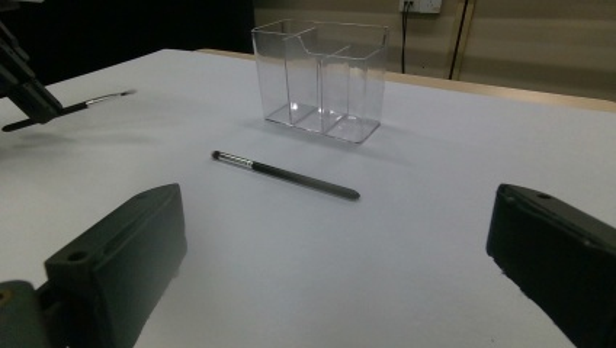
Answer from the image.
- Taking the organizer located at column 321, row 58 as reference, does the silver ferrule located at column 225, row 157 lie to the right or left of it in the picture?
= left
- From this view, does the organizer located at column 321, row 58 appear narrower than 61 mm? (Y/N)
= N.
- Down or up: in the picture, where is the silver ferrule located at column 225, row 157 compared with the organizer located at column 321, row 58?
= down
